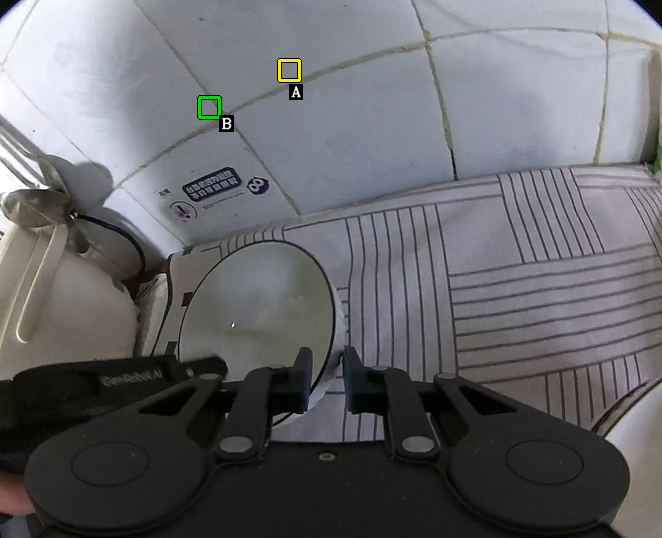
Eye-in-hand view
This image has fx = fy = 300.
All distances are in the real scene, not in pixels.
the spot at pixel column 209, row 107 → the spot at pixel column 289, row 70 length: 6.7 centimetres
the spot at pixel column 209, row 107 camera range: 18.8 centimetres
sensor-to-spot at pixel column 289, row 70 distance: 16.6 centimetres
